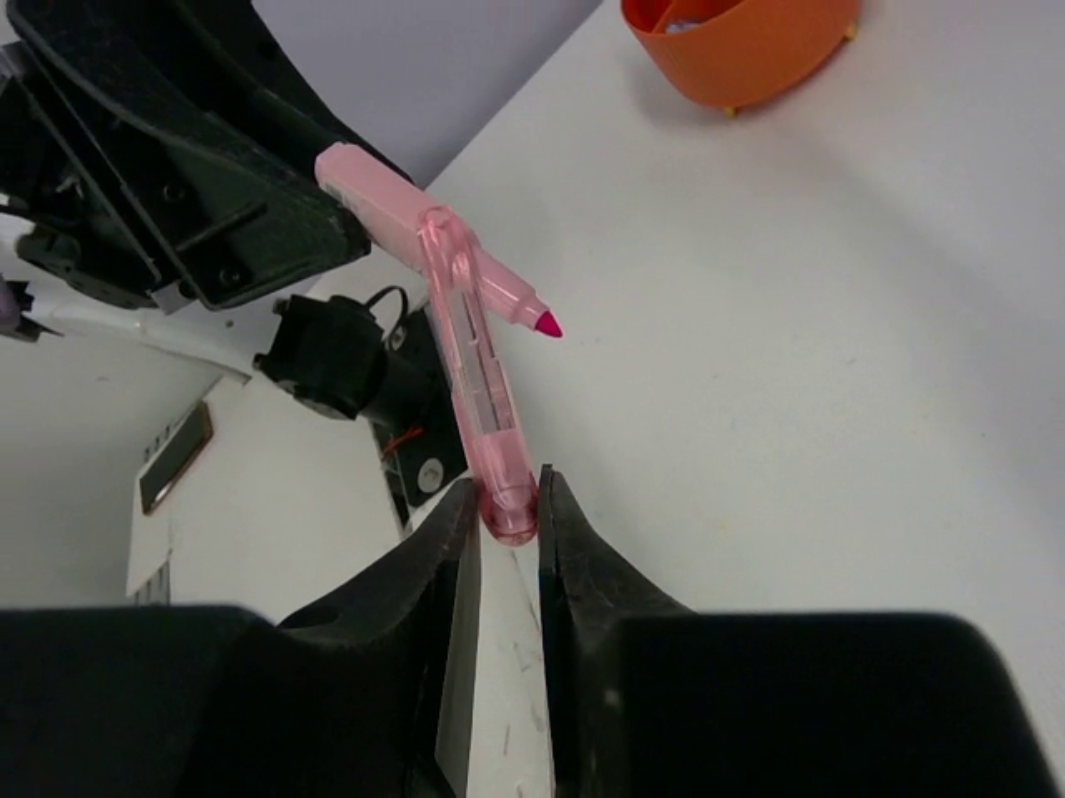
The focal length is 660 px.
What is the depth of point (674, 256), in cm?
47.7
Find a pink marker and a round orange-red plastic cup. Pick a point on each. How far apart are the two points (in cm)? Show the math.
Pink marker: at (493, 441), depth ≈ 14.7 cm
Round orange-red plastic cup: at (741, 50), depth ≈ 41.4 cm
Offset across the image ≈ 27.2 cm
Depth offset = 41.4 − 14.7 = 26.7 cm
Total distance = √(offset across the image² + depth offset²) = √(27.2² + 26.7²) = 38.1 cm
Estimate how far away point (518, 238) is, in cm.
59.6
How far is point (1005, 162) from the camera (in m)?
0.352
